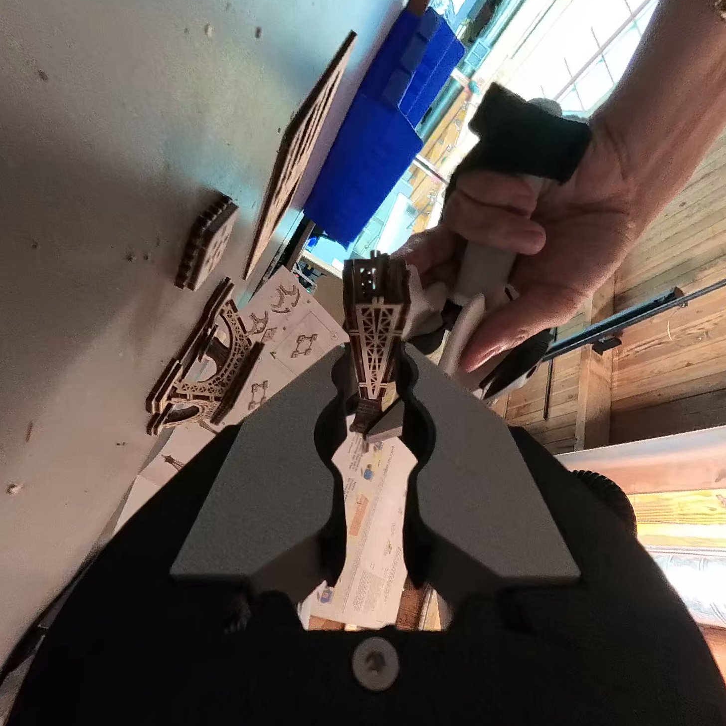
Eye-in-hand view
Work out how far the point at (184, 62) is from the camera's viewpoint. I need it in centimetres. Return JSON.
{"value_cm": 7.5}
Taking depth into account, what's the distance between the point at (412, 88) and the point at (617, 649)? I need it in centimetres. Return JSON.
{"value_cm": 79.3}
From the camera, how far is the point at (617, 649)? I need it in centimetres. Return JSON.
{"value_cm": 5.1}
Determine whether the point at (412, 88) is positioned at a distance of less than 90 centimeters from the camera. Return JSON.
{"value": true}
Does the point at (287, 327) appear closer to the camera than the point at (624, 279) in this picture? Return JSON.
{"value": true}
Quick one: depth of the point at (616, 359)? I need it in centimetres. Return JSON.
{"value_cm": 346.2}
Compute the depth of the point at (635, 334) in camera coordinates. I need it in centimetres. Return JSON.
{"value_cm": 341.5}
how far apart the point at (635, 334) and the point at (624, 279)
I need it in centimetres. Return JSON.
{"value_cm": 76.3}
